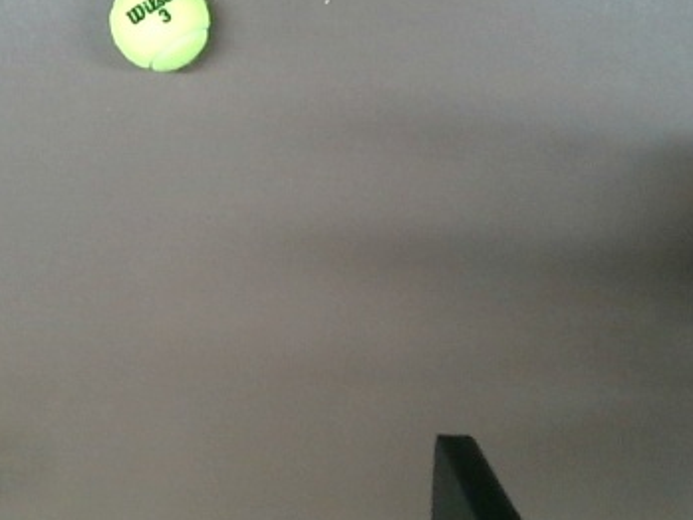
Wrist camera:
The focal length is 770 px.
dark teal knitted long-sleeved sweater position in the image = No dark teal knitted long-sleeved sweater in view.
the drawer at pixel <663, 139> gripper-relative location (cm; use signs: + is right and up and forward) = Not in the image.
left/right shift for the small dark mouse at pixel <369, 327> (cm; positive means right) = Not in view.
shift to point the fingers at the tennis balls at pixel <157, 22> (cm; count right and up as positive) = [-6, 14]
